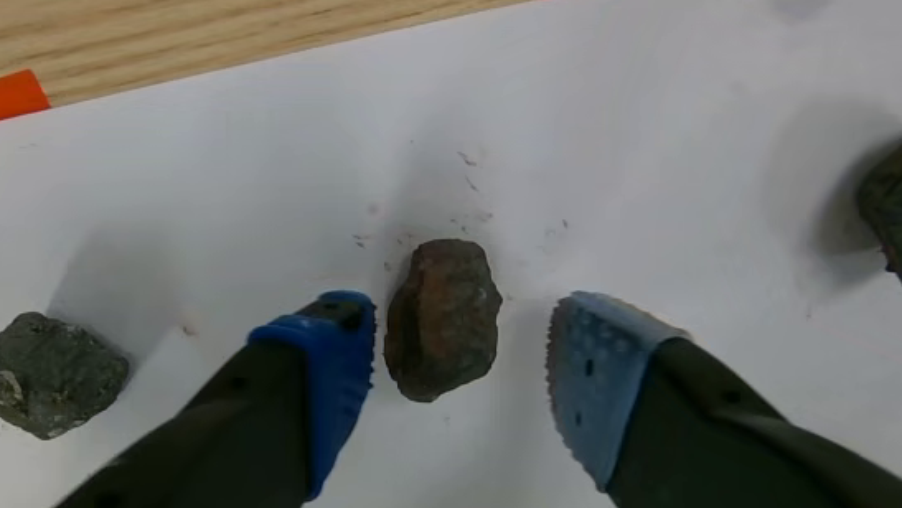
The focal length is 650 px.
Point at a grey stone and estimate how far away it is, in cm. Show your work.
Location: (48, 375)
Edge pixels: (21, 429), (75, 325)
Span in the image = sqrt((75 - 21)^2 + (429 - 325)^2) = 117 px
Real span ≈ 2.0 cm
Depth = focal length * real span / span in the image = 650 * 2.0 / 117 = 11.1 cm
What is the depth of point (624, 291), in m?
0.126
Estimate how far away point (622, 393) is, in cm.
11.2
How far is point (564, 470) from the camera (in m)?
0.145
